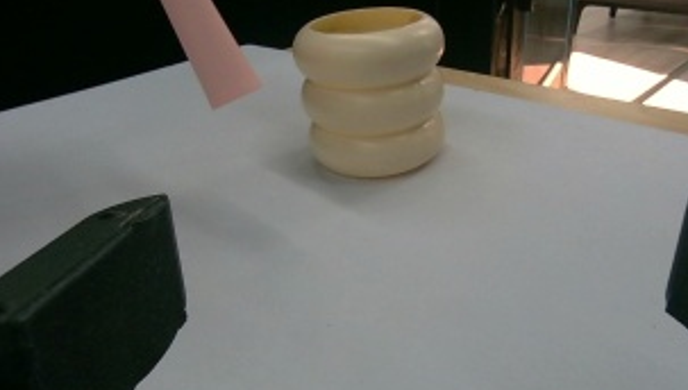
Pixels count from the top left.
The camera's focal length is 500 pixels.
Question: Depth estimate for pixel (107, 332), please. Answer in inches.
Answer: Around 2.8 in.

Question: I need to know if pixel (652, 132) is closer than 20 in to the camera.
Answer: yes

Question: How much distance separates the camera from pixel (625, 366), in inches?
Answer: I'd say 7.4 in.

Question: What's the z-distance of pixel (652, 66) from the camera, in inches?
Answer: Roughly 101.8 in from the viewpoint.

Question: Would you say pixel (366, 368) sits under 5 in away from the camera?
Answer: no

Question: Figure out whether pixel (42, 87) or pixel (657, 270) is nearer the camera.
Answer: Closer: pixel (657, 270)

